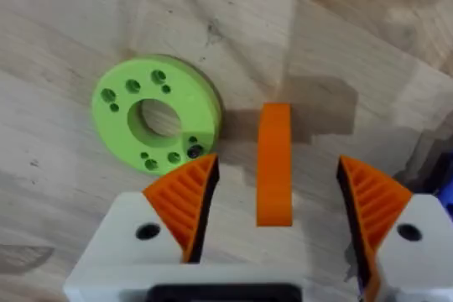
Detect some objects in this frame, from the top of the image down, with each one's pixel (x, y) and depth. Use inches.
green plastic ring: [117, 97]; 8.1 in
orange plastic block: [273, 175]; 6.6 in

